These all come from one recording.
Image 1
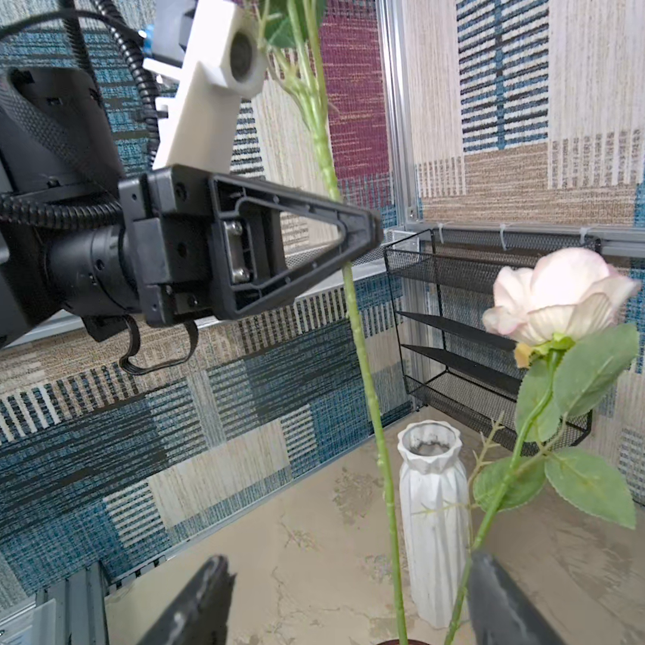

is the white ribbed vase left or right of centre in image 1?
Right.
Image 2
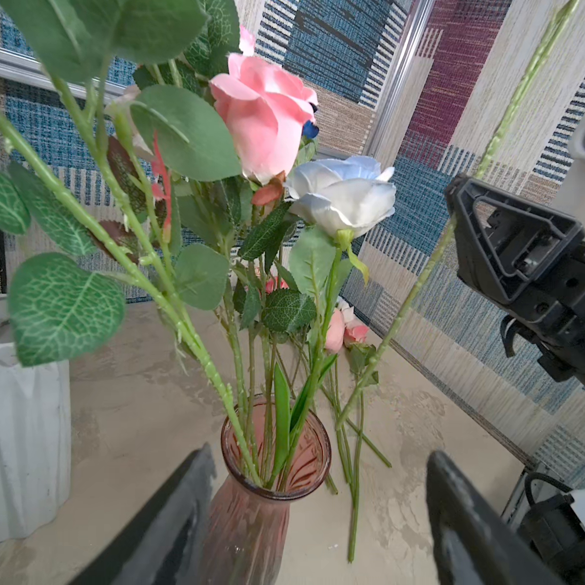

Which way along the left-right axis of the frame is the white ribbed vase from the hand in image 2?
Left.
